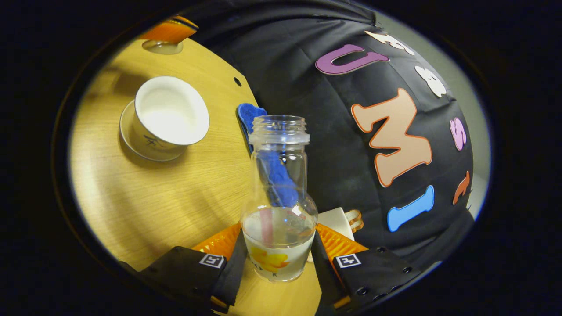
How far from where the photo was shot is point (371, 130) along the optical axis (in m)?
0.450

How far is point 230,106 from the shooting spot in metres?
0.392

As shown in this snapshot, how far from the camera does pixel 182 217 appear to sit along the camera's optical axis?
0.412 ft

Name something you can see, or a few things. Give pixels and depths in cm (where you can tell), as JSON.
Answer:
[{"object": "clear glass water bottle", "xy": [278, 206]}, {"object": "cup", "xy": [170, 111]}, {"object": "pale wooden desk", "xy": [175, 193], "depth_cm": 13.5}]

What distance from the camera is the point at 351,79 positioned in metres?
0.461

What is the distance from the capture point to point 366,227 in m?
0.455

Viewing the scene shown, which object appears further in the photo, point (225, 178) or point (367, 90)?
point (367, 90)

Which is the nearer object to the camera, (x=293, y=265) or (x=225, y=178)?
(x=293, y=265)

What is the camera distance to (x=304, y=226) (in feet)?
0.306

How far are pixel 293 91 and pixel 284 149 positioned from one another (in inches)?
23.66

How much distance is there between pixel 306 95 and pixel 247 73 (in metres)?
0.432

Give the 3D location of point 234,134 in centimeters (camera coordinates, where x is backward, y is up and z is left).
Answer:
(-33.9, 8.1, 11.9)

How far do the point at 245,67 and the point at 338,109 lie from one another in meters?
0.651

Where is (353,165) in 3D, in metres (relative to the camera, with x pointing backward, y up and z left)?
(-0.485, -0.012, -0.276)

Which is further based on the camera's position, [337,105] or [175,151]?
[337,105]

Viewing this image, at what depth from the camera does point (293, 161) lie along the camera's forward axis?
0.301ft

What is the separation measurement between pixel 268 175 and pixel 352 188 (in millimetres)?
498

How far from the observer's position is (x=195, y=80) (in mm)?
254
